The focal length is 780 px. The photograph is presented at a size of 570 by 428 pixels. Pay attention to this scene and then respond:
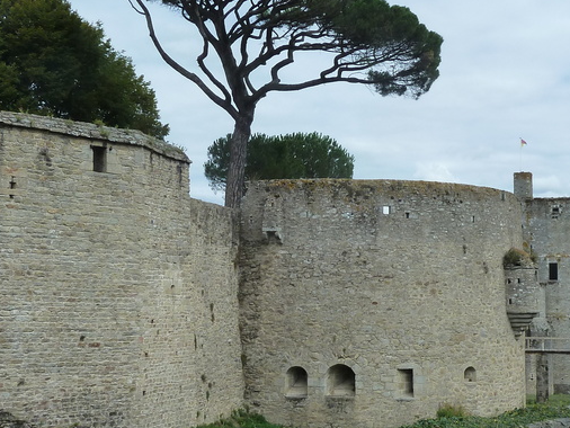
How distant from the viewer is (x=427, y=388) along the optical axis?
20141 millimetres

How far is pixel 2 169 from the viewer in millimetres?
13438

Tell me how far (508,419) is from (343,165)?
95.3 ft

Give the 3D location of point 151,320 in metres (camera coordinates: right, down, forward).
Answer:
(-2.67, 2.14, 15.61)

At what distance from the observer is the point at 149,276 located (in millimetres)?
15626

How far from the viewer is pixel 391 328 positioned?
66.2ft

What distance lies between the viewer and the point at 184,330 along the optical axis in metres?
17.0

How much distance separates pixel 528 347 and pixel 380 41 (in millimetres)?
12274

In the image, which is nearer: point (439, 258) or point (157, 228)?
point (157, 228)

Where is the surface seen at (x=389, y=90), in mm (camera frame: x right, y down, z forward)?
(3625, -4268, 27507)

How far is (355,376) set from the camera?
20107 mm

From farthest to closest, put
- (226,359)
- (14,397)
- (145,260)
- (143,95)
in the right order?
1. (143,95)
2. (226,359)
3. (145,260)
4. (14,397)

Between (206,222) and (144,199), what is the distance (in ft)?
12.1

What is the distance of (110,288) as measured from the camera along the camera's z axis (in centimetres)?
1478

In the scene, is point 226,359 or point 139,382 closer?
point 139,382

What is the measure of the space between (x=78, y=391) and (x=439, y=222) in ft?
35.7

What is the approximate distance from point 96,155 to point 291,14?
11662 millimetres

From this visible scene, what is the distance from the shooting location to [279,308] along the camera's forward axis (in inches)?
809

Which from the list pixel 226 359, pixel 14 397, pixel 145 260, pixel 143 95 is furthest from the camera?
pixel 143 95

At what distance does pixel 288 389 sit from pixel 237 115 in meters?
9.85

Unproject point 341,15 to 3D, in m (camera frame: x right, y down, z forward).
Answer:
(1.80, -6.26, 25.16)

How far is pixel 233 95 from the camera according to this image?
1031 inches
